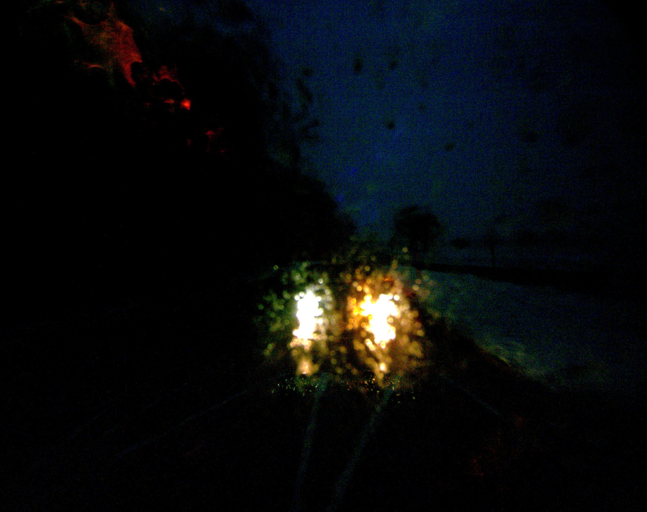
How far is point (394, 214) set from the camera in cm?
5203

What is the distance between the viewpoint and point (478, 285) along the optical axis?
8.80m

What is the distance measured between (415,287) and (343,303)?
626 centimetres

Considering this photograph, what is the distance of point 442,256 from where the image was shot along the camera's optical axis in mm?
29900

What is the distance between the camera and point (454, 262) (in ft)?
86.0

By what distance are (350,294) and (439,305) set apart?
12.1 ft

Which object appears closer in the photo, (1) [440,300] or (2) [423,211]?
(1) [440,300]

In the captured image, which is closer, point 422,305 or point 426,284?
point 422,305

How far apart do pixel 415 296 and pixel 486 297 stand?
1.90m

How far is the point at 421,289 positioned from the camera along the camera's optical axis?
28.3 feet

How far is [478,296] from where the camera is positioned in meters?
6.83

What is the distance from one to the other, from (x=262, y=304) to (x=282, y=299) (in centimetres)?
86

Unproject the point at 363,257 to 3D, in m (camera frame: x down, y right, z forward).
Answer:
(-0.14, 7.13, 41.76)

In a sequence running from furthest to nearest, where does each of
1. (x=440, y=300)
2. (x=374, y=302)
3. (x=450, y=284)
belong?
(x=450, y=284) > (x=440, y=300) > (x=374, y=302)

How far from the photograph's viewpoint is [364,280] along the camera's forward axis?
5762mm

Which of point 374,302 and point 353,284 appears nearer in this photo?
point 374,302

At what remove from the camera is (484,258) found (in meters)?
23.0

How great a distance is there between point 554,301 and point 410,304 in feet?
11.1

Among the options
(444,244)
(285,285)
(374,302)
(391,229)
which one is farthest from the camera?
(391,229)

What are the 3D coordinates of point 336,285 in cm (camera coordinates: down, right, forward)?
(70, 30, 595)

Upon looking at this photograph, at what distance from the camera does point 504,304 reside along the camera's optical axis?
18.6 feet

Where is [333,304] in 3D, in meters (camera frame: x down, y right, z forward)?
(0.77, 0.16, 3.85)

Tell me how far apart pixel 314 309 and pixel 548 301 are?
20.3 feet
